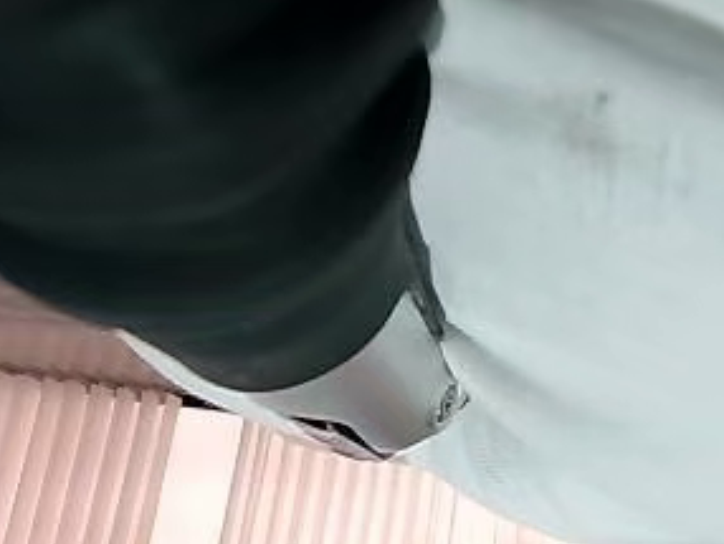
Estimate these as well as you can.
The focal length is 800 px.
Between the spot at (345,527) and the spot at (120,1), the lens is nearest to the spot at (120,1).
The estimated depth of the spot at (49,413) from the camera is 1.70 metres.
The spot at (62,459) has a depth from the camera of 1.67 metres.
